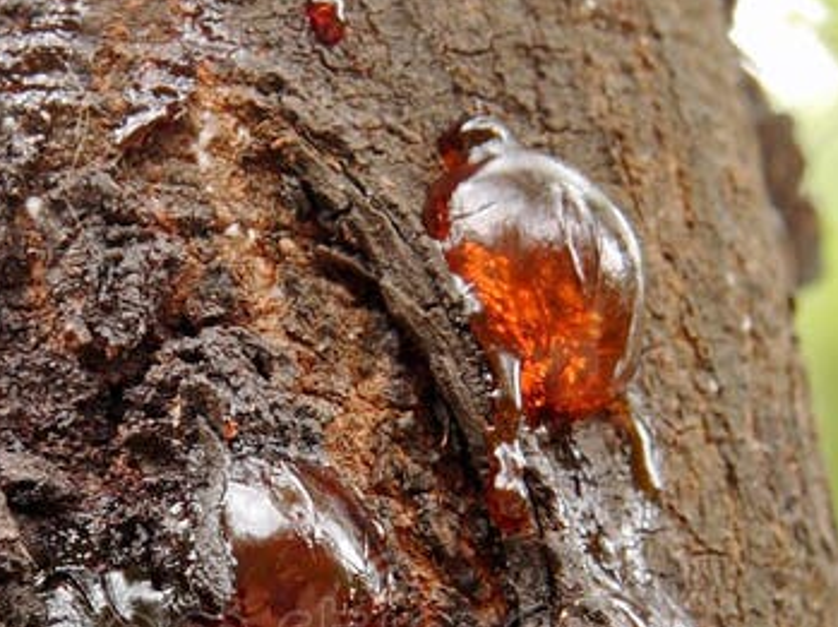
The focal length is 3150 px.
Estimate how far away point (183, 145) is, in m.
0.311
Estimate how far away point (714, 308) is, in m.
0.337
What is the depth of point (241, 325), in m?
0.306
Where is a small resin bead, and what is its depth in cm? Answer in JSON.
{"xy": [298, 572], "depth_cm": 29.5}
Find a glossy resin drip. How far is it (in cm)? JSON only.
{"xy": [539, 284], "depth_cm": 31.2}
